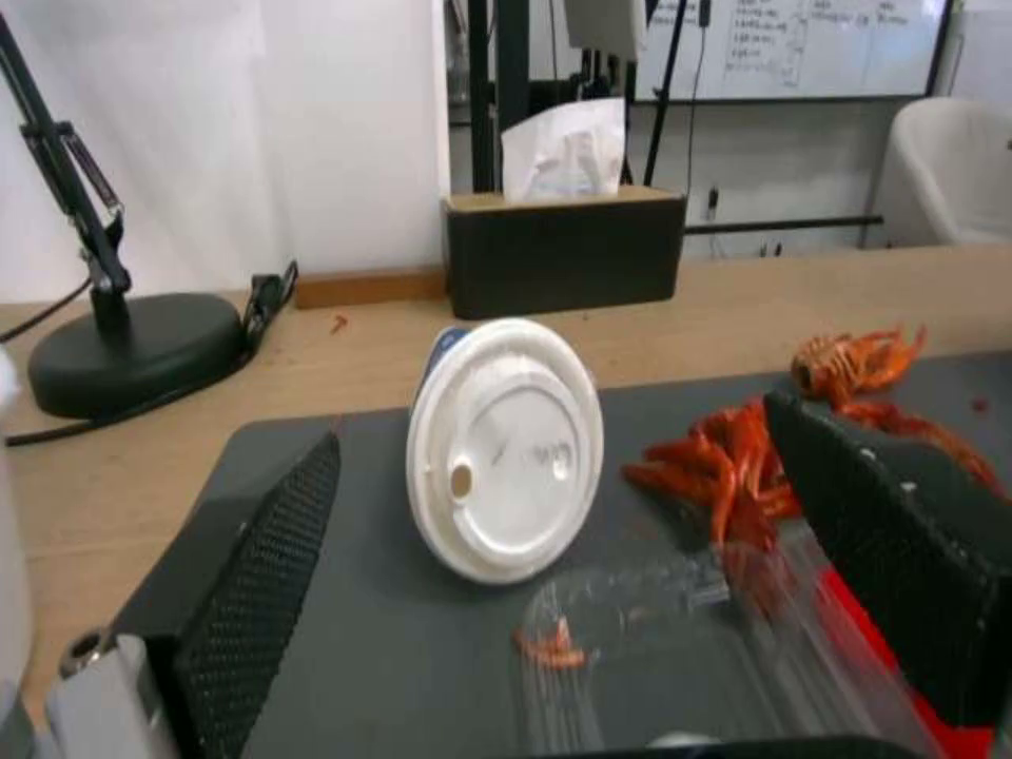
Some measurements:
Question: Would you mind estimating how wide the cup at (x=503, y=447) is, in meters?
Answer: 0.087 meters

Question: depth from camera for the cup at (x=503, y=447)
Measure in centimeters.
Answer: 21.1 centimeters

